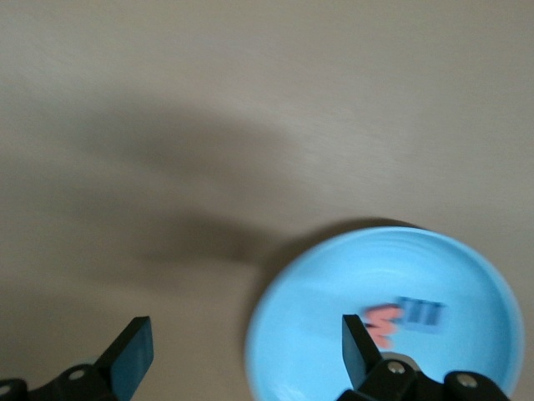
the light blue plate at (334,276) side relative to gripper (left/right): right
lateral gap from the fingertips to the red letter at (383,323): right: 10.1 cm
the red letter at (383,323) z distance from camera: 25.1 cm
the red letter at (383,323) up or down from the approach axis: down
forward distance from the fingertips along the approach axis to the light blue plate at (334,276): 8.0 cm
